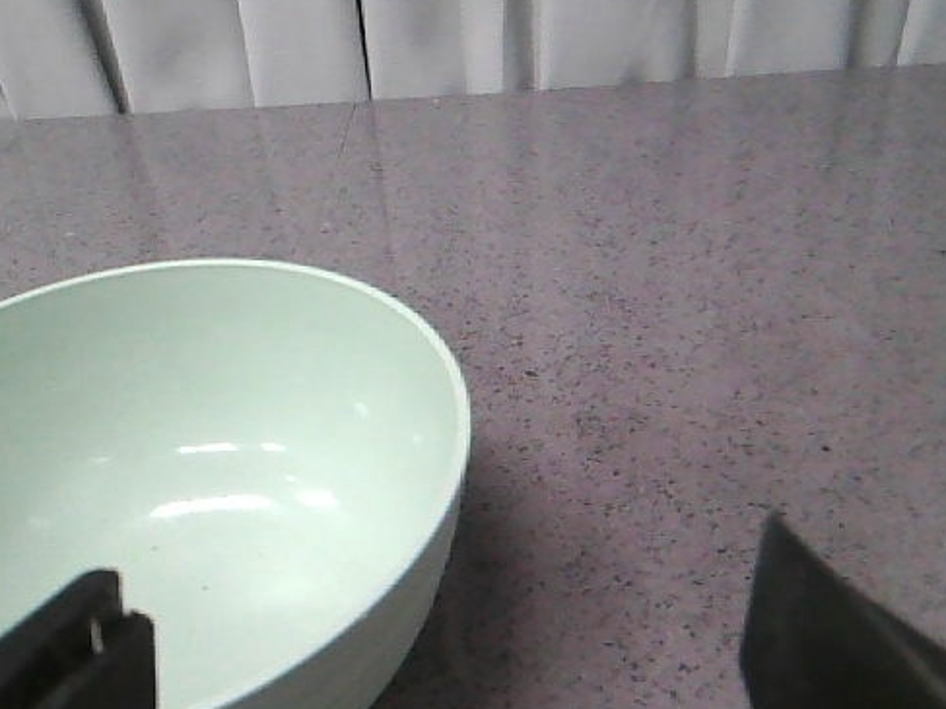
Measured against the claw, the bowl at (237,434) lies left.
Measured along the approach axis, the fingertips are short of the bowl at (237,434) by 0.234 metres.
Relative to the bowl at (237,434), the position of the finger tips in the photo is lower.
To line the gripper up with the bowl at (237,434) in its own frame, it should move 0.075 metres to the left and 0.081 metres down.
